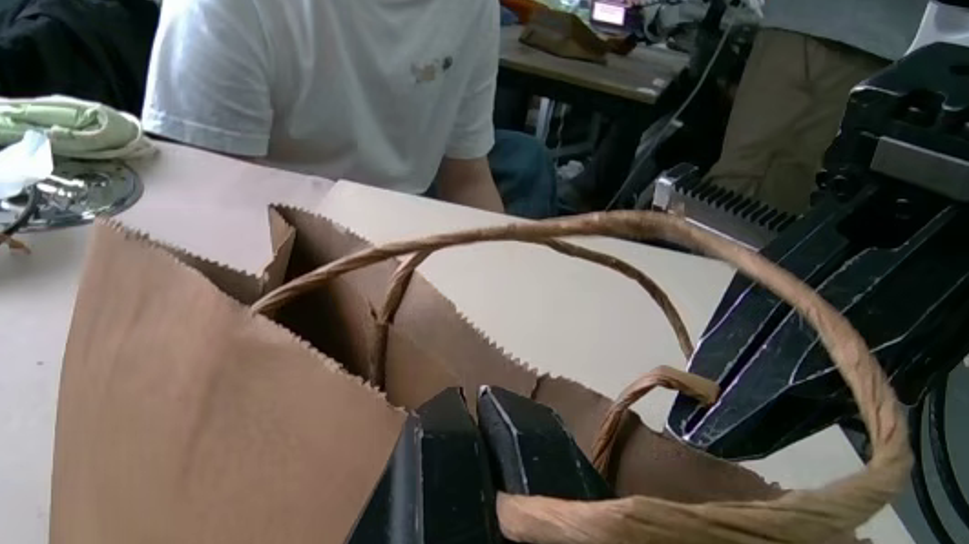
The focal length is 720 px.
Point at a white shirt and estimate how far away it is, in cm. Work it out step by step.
Position in the image: (323, 44)
Edges: (155, 44), (495, 68)
Size in the image = sqrt((495 - 155)^2 + (68 - 44)^2) = 341 px
Actual size: about 39.5 cm
Distance = focal length * actual size / size in the image = 720 * 39.5 / 341 = 83.4 cm
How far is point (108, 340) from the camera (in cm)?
16.3
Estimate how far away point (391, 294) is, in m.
0.142
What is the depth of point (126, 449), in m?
0.159
